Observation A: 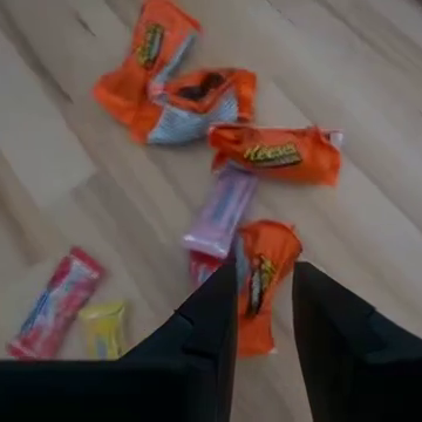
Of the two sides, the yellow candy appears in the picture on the left.
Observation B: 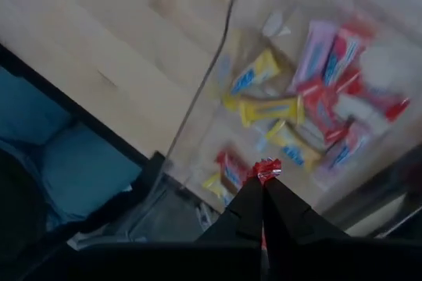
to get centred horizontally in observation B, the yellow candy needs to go left.
